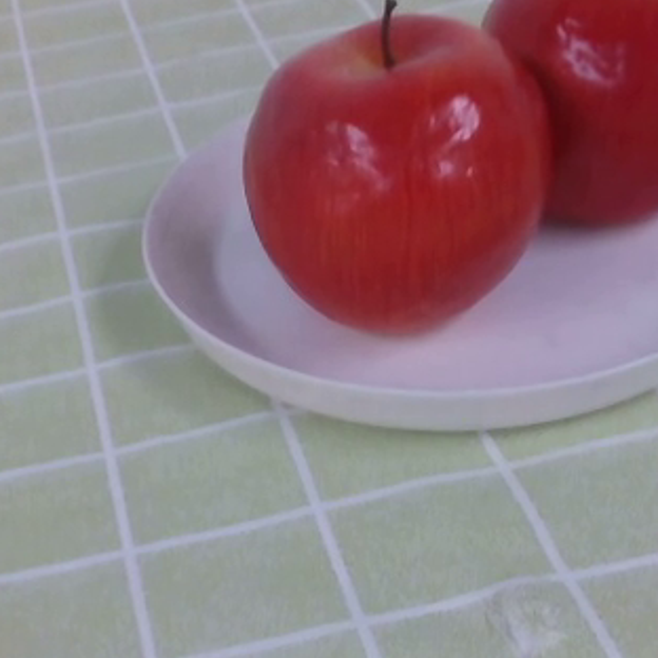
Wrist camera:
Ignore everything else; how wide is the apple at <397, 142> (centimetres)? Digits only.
7.9
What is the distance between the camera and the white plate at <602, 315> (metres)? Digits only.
0.354
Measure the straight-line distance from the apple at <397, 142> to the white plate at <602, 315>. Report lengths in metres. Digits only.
0.088
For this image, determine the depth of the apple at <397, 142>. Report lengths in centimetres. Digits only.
30.3
